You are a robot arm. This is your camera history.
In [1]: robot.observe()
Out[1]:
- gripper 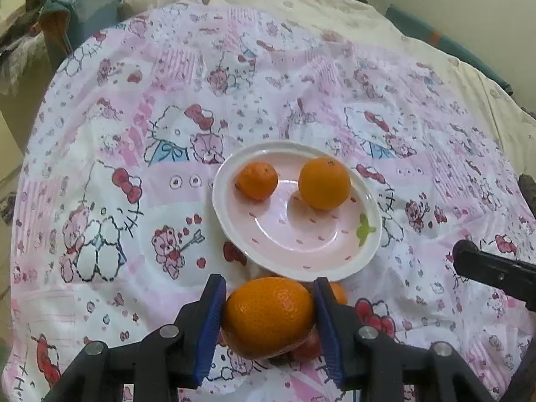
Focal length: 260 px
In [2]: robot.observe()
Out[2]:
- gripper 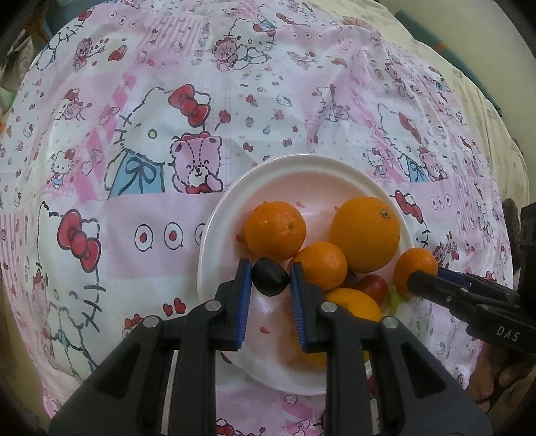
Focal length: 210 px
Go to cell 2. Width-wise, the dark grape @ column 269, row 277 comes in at 2.3 cm.
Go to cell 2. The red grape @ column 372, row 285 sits 15.0 cm from the camera.
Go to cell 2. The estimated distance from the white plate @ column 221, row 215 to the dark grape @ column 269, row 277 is 5.4 cm.
